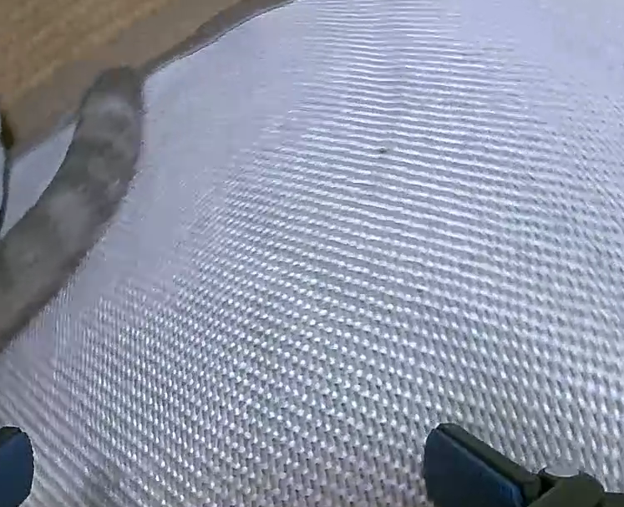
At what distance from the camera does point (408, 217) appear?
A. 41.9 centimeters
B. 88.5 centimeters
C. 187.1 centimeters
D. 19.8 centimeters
D
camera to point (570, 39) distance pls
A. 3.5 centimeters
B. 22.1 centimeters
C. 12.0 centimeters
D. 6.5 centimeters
B
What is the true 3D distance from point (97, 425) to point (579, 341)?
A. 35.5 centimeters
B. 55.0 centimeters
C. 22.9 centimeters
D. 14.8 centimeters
D
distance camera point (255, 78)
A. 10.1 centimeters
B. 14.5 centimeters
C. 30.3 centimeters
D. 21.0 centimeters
C
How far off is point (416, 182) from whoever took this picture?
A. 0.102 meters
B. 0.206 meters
B
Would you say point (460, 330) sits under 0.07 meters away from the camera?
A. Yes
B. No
B
